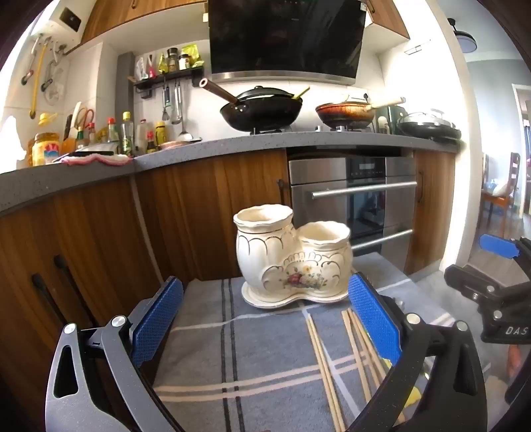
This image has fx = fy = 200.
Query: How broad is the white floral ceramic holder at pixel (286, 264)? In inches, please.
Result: Approximately 6.4 inches.
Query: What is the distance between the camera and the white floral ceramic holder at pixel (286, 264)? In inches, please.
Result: The white floral ceramic holder at pixel (286, 264) sits about 10.7 inches away.
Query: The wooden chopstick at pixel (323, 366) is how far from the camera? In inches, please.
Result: About 7.6 inches from the camera.
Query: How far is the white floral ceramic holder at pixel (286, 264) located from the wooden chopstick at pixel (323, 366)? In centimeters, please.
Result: 14.6 centimeters or so.
